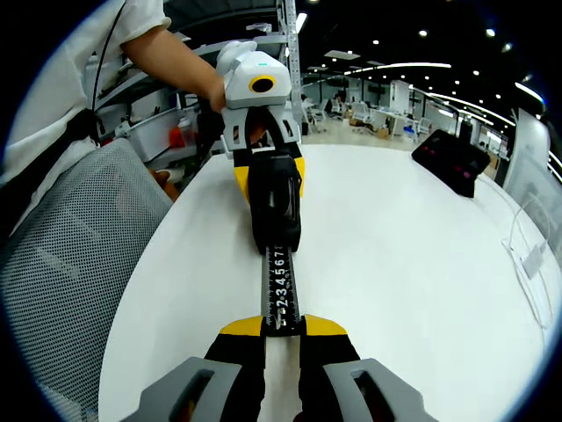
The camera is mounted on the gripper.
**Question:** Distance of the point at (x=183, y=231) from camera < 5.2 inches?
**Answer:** no

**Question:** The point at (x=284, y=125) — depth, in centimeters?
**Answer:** 21.7 centimeters

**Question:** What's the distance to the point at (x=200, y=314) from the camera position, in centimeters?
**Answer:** 12.7 centimeters

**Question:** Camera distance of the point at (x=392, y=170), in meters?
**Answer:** 0.345 meters

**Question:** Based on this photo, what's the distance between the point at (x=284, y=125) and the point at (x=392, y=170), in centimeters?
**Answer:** 26.7 centimeters

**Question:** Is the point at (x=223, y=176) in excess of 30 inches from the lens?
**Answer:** no

